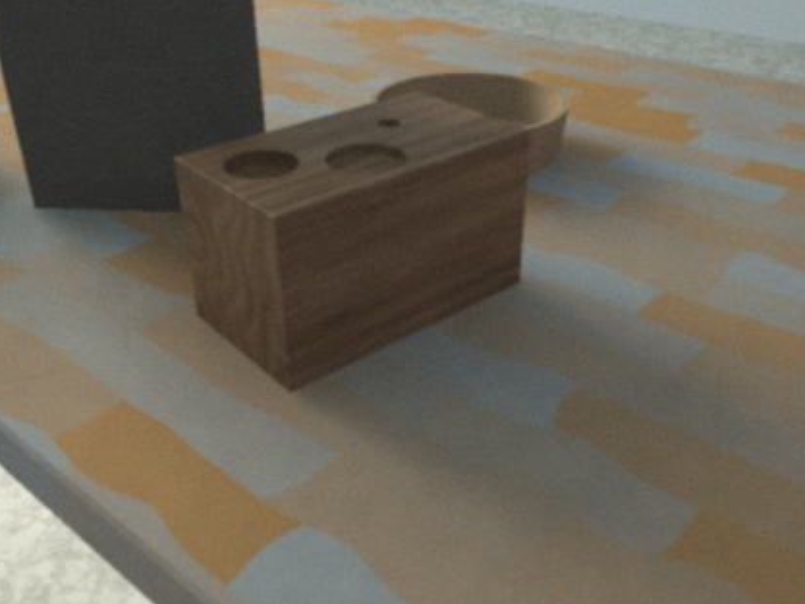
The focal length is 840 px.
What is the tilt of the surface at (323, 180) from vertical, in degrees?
89°
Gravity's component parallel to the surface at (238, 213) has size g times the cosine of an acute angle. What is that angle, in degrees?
0°
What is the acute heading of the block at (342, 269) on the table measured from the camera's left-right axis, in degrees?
40°
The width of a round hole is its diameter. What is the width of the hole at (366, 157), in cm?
3 cm
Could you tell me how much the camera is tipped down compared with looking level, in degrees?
31°
